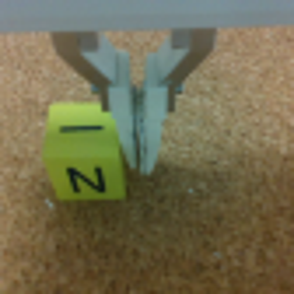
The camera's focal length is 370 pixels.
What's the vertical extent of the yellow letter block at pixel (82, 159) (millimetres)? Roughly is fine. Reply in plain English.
It stands 39 mm high.

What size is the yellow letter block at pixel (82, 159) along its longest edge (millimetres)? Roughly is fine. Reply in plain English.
It comes to about 46 mm.

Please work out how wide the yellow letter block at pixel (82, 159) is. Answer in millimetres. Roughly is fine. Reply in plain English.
Somewhere near 32 mm.

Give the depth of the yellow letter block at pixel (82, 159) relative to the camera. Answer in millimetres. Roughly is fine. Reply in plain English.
160 mm from the camera.

